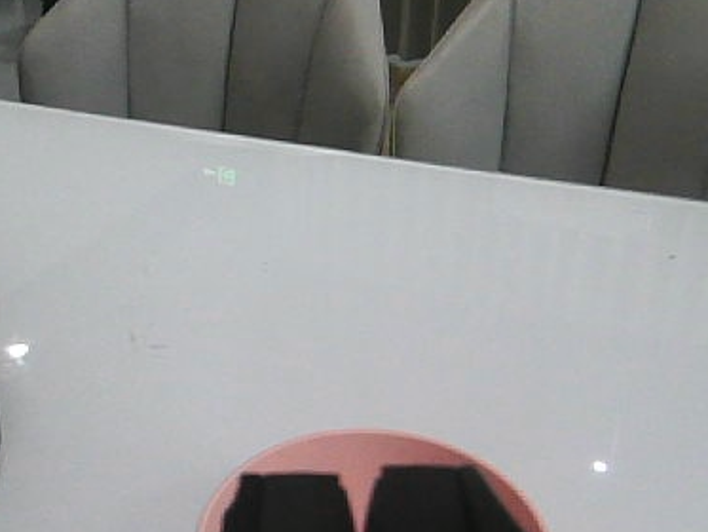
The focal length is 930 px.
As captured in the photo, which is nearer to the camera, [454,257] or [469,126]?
[454,257]

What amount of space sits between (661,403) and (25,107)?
0.75m

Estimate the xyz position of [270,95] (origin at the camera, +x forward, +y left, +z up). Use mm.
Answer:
(1219, 109, 222)

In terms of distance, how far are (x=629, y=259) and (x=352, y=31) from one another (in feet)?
1.75

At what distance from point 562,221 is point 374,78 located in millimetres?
392

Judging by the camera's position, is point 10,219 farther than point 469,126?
No

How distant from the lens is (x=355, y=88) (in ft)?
3.62

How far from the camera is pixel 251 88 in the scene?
1233mm

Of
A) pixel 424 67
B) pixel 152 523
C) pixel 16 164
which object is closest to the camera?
pixel 152 523

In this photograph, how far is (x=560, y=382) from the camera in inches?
22.37

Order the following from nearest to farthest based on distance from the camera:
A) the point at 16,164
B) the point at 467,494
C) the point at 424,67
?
the point at 467,494 < the point at 16,164 < the point at 424,67

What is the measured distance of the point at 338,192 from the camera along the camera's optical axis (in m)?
0.83

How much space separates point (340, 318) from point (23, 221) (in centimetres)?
29.0

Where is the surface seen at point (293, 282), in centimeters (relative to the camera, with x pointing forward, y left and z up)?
(67.2, 4.4, -1.2)

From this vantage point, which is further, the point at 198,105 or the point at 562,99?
the point at 198,105

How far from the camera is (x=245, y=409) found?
53.1 centimetres

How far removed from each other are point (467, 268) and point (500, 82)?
0.49 meters

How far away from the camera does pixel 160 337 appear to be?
598mm

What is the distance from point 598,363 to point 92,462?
0.31 metres

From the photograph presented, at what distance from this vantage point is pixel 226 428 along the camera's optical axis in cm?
51.4

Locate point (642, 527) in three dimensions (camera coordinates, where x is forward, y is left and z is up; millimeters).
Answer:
(458, -142, -129)

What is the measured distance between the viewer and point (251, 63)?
122.7 cm

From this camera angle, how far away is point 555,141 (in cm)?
114.1
